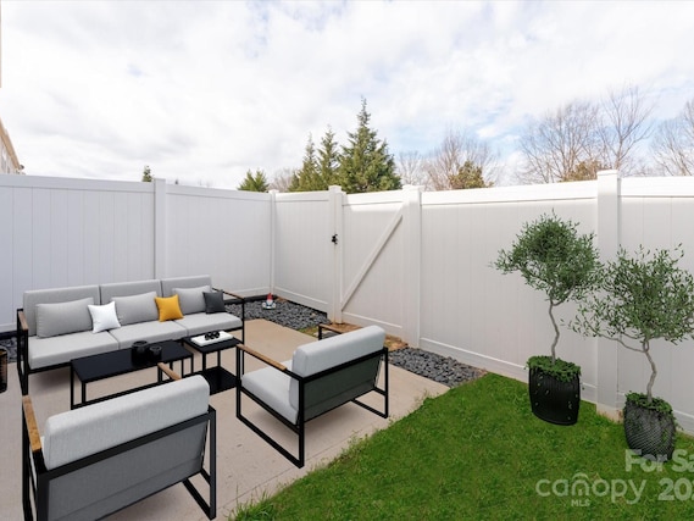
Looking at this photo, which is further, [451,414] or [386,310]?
[386,310]

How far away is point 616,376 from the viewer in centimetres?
392

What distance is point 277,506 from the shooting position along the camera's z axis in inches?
105

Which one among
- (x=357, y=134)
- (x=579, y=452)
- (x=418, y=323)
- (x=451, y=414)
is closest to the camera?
(x=579, y=452)

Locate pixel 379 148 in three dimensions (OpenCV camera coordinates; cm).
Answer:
(189, -633, 2047)

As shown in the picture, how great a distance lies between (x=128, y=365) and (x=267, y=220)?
614 centimetres

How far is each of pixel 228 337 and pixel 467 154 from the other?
19066mm

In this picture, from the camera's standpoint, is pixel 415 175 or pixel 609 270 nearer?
pixel 609 270

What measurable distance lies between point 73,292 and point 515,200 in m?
6.30

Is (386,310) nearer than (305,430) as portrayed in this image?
No

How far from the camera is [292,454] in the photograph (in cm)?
331

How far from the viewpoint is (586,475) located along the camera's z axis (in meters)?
2.96

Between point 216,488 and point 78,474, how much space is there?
1.01 m

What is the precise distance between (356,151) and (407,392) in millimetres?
17753

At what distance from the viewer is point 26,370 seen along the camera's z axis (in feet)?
14.2

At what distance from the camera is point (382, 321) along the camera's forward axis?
22.3ft

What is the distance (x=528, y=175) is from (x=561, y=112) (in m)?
3.04

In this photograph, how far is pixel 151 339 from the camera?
5.09m

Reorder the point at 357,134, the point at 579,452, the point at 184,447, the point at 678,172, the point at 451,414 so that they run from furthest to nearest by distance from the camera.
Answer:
the point at 357,134 → the point at 678,172 → the point at 451,414 → the point at 579,452 → the point at 184,447

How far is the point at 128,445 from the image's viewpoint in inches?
86.4

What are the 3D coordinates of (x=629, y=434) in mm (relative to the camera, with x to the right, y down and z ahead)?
(2596, 1596, 3240)

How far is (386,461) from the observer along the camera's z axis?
125 inches

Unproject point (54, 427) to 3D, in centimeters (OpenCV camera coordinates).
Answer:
(-152, 87, 196)
